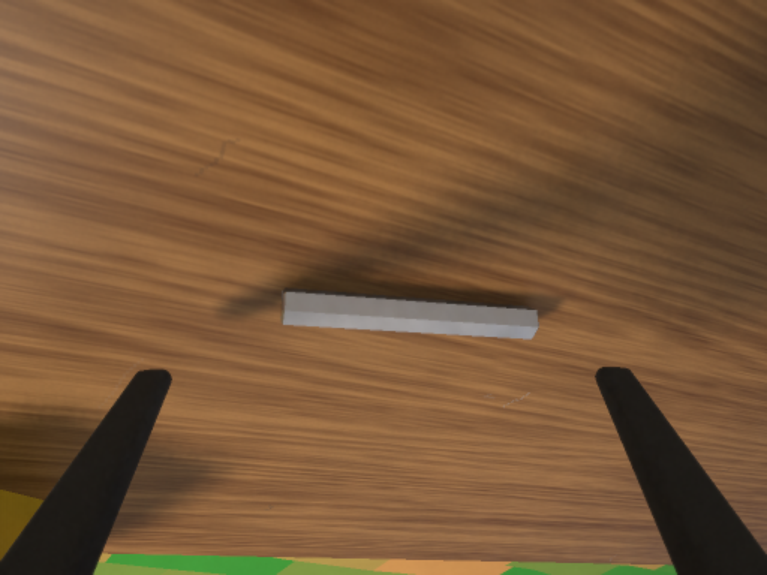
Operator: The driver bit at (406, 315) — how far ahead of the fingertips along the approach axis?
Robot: 0.5 in.
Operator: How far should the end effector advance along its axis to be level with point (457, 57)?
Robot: 0.7 in.
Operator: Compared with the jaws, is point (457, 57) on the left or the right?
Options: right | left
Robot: right
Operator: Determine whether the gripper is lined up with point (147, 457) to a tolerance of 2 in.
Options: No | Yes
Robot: No
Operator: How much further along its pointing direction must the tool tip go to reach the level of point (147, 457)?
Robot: 0.5 in.
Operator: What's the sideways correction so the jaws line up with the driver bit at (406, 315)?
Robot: 0.2 in to the right.
